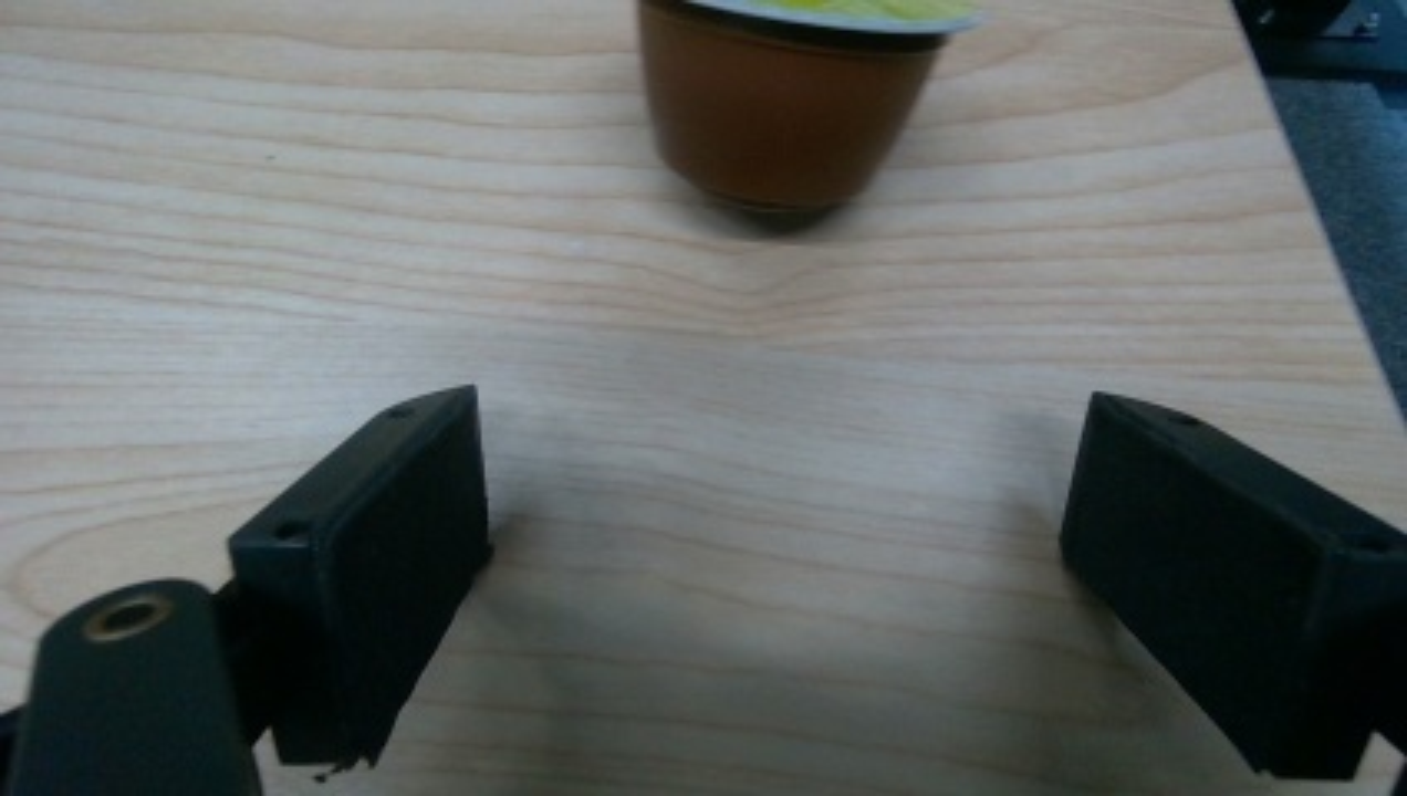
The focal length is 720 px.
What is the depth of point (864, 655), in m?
0.09
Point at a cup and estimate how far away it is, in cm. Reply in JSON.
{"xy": [778, 94], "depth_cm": 10.0}
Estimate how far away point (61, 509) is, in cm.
10.4
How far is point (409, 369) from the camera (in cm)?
11.4
